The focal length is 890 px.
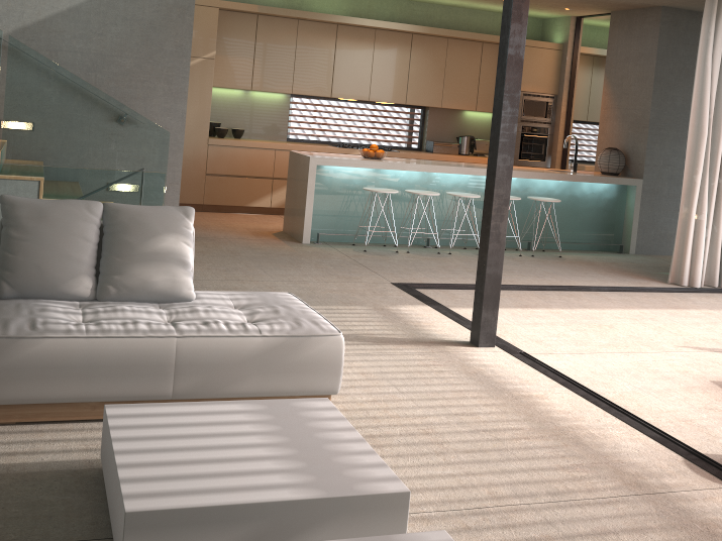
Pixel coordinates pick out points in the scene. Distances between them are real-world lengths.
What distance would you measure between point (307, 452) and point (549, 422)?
67.8 inches

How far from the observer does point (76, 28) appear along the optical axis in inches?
317

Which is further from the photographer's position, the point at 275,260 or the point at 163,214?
the point at 275,260

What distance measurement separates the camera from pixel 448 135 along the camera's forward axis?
489 inches

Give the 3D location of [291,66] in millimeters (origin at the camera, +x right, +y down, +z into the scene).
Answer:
(-884, -2576, 11076)

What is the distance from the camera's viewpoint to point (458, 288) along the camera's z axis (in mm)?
7707

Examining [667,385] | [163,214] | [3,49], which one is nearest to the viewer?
[163,214]

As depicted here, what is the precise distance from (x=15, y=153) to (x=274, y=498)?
494 cm

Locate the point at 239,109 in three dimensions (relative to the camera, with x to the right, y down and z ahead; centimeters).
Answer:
(-156, -207, 1136)

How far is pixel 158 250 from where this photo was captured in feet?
14.9

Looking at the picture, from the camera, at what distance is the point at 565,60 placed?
1200cm

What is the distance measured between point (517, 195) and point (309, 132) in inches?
126

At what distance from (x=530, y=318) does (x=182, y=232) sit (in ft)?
10.5

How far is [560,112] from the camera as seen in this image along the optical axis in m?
12.1

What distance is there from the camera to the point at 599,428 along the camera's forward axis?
14.8 feet

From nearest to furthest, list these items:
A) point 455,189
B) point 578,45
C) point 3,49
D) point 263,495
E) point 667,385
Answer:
point 263,495 < point 667,385 < point 3,49 < point 455,189 < point 578,45

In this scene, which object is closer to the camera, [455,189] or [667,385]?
[667,385]

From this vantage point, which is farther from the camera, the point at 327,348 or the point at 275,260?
the point at 275,260

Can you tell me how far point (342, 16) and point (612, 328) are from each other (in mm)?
5895

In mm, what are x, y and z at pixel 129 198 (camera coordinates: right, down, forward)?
(-1339, -419, 5172)

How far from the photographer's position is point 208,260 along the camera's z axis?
25.8 feet

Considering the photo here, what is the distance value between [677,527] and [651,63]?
791 cm

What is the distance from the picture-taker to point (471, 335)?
591 centimetres
